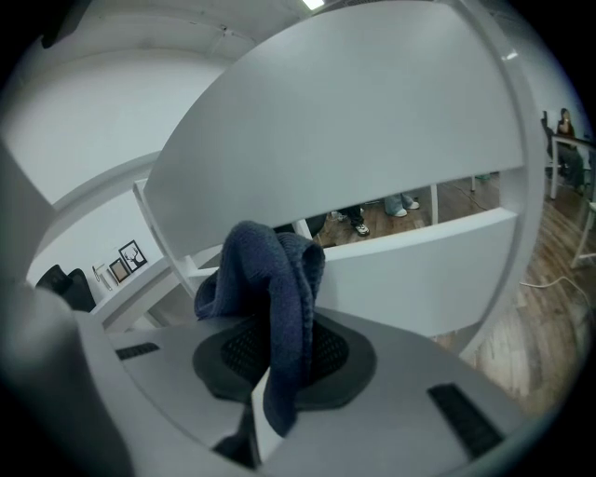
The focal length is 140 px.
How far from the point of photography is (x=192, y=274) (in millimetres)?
170

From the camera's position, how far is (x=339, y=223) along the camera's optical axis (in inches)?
70.70

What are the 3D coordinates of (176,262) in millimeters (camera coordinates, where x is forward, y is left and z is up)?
(156, 155, -33)

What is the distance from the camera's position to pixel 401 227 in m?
1.151

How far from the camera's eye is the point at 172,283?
24.4 centimetres

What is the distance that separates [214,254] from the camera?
0.331 m

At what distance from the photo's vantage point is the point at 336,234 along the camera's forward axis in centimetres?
157.4

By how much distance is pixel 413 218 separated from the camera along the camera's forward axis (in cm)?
118.7

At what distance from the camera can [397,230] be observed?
1.147 m

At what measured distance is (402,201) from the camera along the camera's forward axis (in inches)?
54.60
